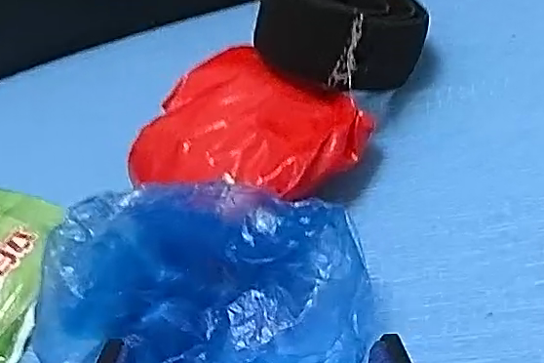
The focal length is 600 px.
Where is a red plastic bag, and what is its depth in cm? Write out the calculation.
Position in the image: (237, 121)
Endpoints: (163, 112), (370, 132)
Apparent size = √((370 - 163)² + (132 - 112)²) = 208 px
True size ≈ 6.5 cm
Distance = focal length · true size / apparent size = 600 · 6.5 / 208 = 18.8 cm
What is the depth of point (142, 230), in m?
0.137
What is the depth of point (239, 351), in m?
0.131
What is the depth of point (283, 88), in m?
0.180
